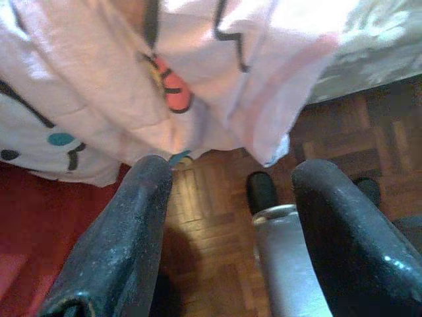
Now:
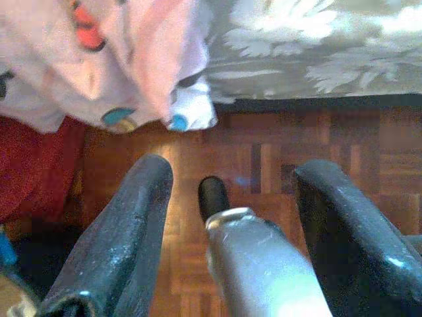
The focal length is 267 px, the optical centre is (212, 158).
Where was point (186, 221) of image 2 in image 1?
[246, 234]
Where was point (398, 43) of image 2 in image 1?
out of view
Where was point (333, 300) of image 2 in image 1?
on the gripper
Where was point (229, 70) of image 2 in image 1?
hidden
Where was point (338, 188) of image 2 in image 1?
on the gripper
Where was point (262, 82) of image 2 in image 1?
[321, 89]
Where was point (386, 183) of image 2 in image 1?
out of view
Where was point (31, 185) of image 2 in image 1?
hidden
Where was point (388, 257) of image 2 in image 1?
on the gripper
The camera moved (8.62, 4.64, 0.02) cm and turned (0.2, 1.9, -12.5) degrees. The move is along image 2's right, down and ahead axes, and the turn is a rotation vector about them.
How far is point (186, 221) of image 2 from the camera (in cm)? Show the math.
Match in image 1: (246, 234)
Lens distortion: small
Without the rotation = (246, 234) rotated by (-0.2, -1.9, 12.5) degrees = (220, 239)
Shift in x = 220 − 186 = 34 px
Pixels from centre = 220 − 212 = 8 px
Depth = (focal length × move right − pixels from centre × move ahead) / shift = (267 × 8.62 − 8 × 0.02) / 34 = (2301.54 − 0.16) / 34 = 2301.38 / 34 = 67.7 cm
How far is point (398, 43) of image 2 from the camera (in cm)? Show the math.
Match in image 1: out of view, so can't triangulate
Estimated depth ≈ 29.7 cm
